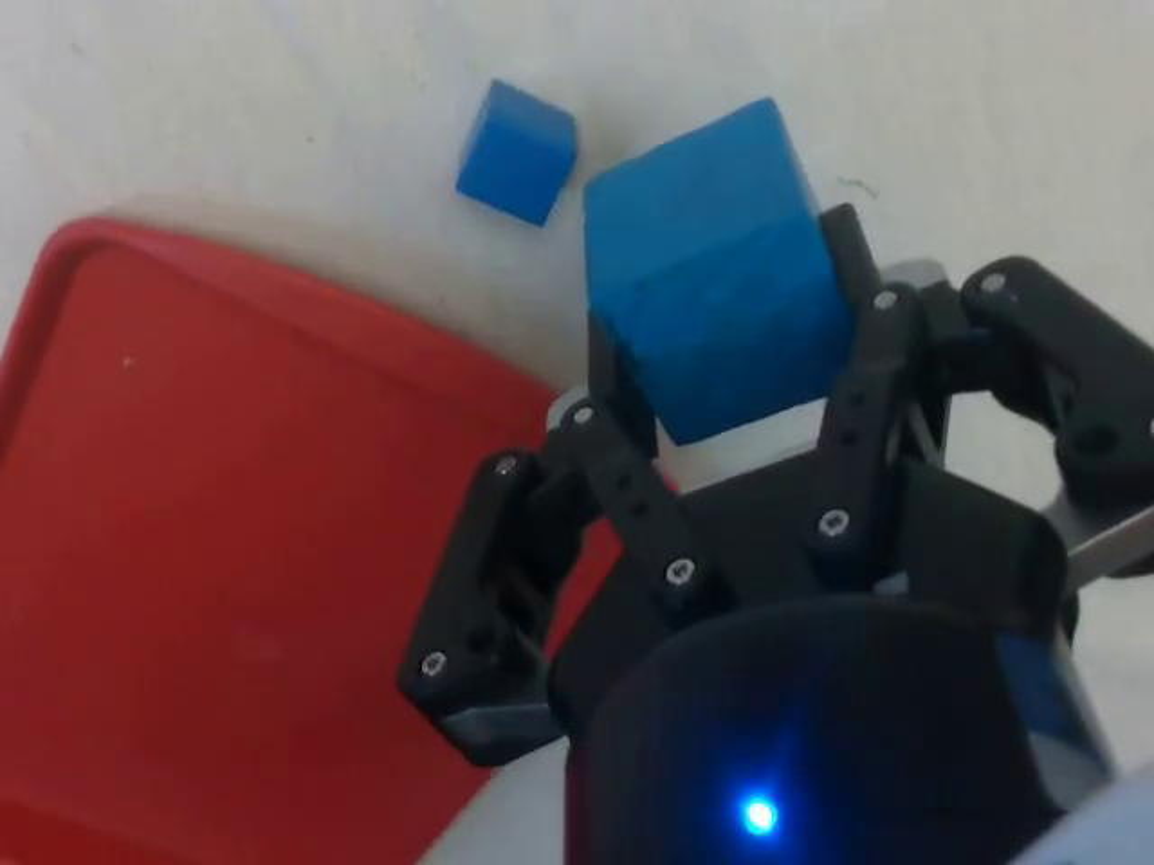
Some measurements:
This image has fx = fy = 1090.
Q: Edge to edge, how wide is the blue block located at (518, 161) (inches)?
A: roughly 1.2 inches
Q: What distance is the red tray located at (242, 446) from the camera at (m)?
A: Roughly 0.423 meters from the viewpoint.
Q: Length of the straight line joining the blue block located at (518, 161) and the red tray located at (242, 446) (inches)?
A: About 6.6 inches, straight-line.
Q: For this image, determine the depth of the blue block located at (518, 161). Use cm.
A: It's roughly 32.9 centimeters from the lens.
